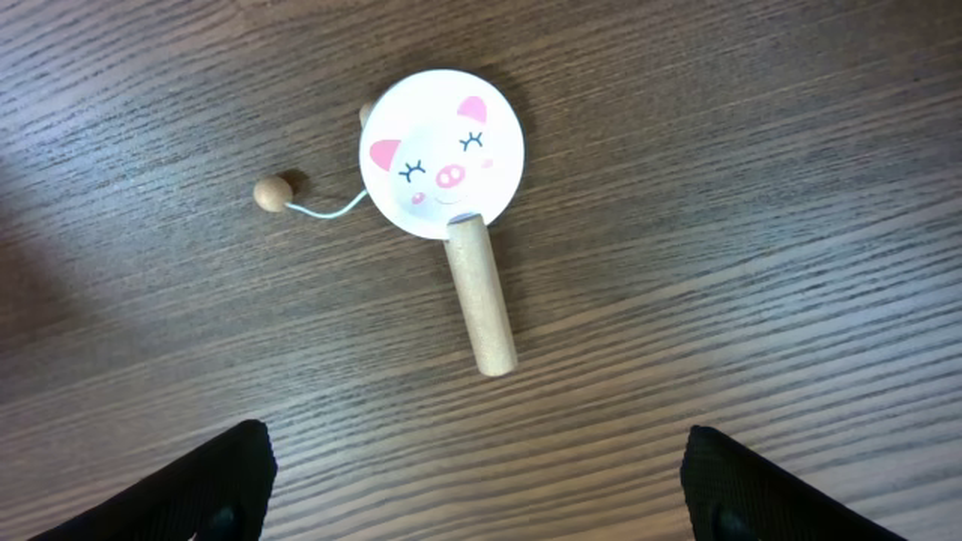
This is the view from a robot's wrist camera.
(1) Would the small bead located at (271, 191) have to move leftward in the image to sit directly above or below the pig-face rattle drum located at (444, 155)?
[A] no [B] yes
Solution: A
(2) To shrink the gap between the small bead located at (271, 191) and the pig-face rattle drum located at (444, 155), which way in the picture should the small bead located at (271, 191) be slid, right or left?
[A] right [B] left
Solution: A
